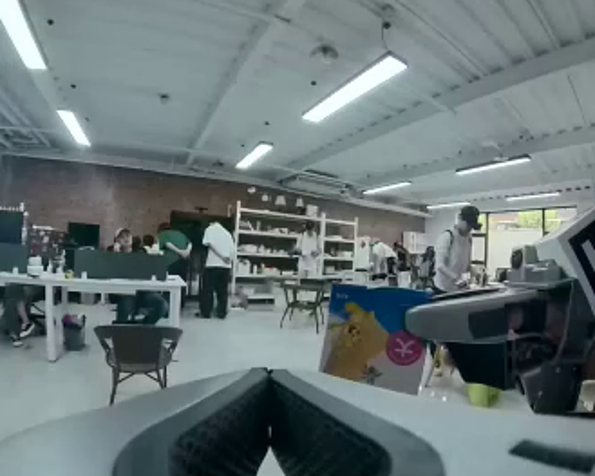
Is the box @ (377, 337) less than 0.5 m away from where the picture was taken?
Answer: yes
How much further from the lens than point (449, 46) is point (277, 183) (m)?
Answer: roughly 3.15 m
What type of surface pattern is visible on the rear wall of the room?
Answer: The rear wall has a brick pattern.
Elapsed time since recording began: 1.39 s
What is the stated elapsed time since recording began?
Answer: 1.39 s
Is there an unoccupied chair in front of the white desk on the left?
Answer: Yes, an empty chair stands there.
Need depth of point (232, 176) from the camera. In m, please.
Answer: roughly 4.95 m
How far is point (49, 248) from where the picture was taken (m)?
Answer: roughly 1.88 m
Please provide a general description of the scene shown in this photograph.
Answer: The photograph shows a spacious indoor workspace with a pale floor, long ceiling lights and several people standing or sitting around the room. Desks, chairs and white shelves holding many items are visible in the background. Dark gripper jaws appear at the bottom edge, and a colourful printed item and dark mechanical equipment stand towards the right.
